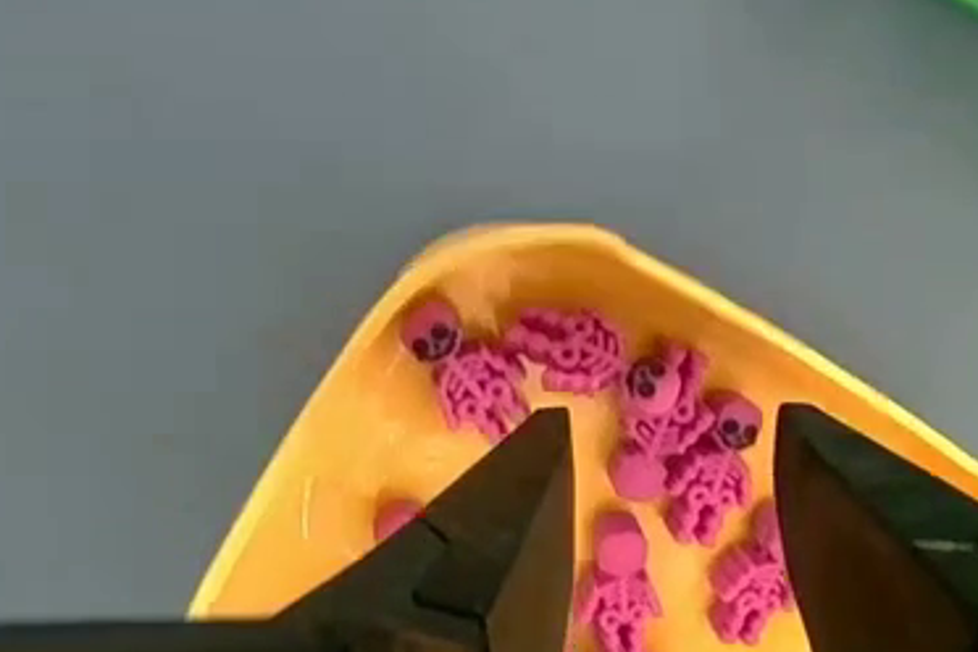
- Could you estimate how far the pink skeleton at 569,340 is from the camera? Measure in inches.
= 6.6
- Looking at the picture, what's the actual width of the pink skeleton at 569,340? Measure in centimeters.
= 1.5
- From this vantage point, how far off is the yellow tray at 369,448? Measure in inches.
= 6.7
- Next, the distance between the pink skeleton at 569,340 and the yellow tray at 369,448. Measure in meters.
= 0.045
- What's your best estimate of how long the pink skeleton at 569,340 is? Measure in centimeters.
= 2.2
